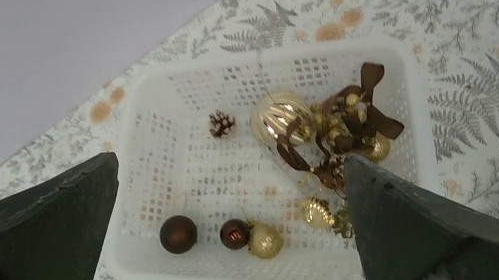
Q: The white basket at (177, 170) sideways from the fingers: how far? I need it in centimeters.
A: 7.9 centimeters left
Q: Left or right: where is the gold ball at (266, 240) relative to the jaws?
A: Right
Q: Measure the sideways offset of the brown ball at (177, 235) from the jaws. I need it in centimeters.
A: 6.7 centimeters left
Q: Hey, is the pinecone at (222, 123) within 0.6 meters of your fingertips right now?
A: Yep
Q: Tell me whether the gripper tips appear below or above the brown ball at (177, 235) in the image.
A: Above
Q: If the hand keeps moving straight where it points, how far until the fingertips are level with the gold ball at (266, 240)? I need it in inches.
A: 3.8 inches
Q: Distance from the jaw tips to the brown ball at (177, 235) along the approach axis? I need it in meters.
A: 0.112 meters
